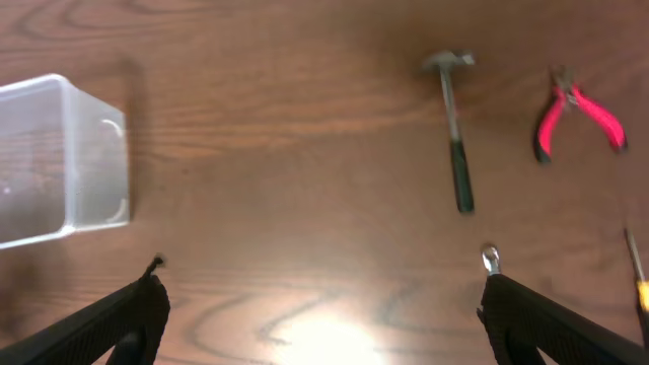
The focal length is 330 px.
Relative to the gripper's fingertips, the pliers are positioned 26.2 cm right, 0.9 cm up and 28.3 cm forward.
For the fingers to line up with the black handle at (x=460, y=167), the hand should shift 15.0 cm right.
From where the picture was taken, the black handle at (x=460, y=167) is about 35.8 cm away.
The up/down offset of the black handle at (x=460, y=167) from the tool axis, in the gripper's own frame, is 6.4 cm down.
